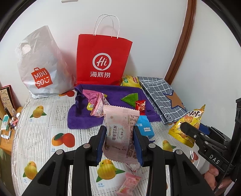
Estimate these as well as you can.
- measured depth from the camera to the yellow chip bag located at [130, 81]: 52 centimetres.
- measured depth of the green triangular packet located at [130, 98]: 41 centimetres.
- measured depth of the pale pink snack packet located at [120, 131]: 11 centimetres.
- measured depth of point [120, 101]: 44 centimetres.
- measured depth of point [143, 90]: 53 centimetres.
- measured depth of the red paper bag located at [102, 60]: 37 centimetres.
